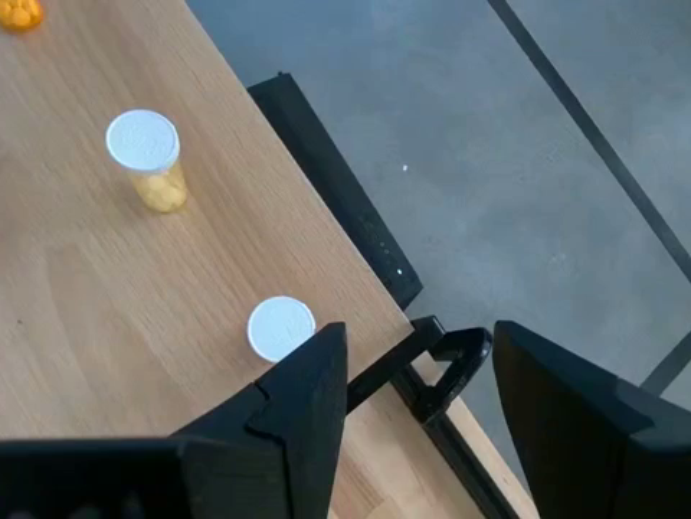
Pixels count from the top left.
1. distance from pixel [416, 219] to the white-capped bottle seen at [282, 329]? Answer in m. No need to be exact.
1.2m
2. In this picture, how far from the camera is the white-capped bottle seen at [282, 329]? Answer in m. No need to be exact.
0.2m
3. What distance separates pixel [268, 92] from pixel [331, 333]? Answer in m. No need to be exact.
1.2m
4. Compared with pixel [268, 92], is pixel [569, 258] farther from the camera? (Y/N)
Y
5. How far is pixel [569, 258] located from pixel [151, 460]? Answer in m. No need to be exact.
1.6m
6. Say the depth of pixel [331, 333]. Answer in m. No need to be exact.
0.1m
